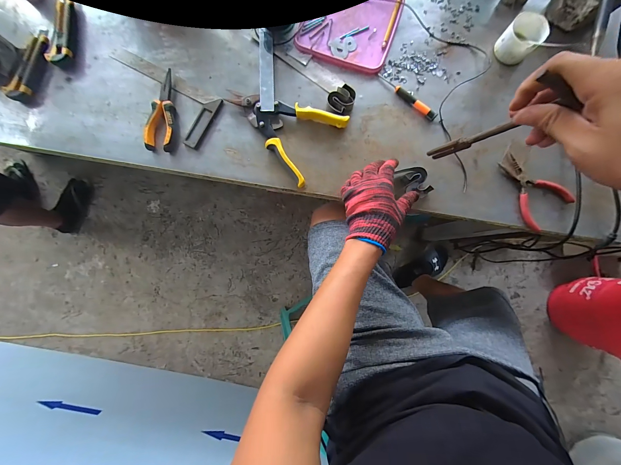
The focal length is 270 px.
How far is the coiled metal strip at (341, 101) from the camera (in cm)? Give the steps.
Opposite edges: (345, 83), (345, 115)
Actual size parallel to the image plane ≈ 6.1 cm
Apparent size = 115 - 83 = 32 px
Depth = focal length · actual size / apparent size = 270 · 6.1 / 32 = 51.5 cm
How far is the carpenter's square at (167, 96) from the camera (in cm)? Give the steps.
Opposite edges: (111, 56), (217, 116)
Actual size parallel to the image plane ≈ 23.7 cm
Apparent size = √((217 - 111)² + (116 - 56)²) = 122 px
Depth = focal length · actual size / apparent size = 270 · 23.7 / 122 = 52.5 cm
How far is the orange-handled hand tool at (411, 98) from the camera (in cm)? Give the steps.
Opposite edges: (378, 74), (435, 118)
Actual size parallel to the image plane ≈ 14.0 cm
Apparent size = √((435 - 378)² + (118 - 74)²) = 72 px
Depth = focal length · actual size / apparent size = 270 · 14.0 / 72 = 52.5 cm
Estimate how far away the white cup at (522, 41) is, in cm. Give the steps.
Opposite edges: (543, 15), (498, 60)
Actual size parallel to the image plane ≈ 12.2 cm
Apparent size = √((543 - 498)² + (60 - 15)²) = 64 px
Depth = focal length · actual size / apparent size = 270 · 12.2 / 64 = 51.5 cm
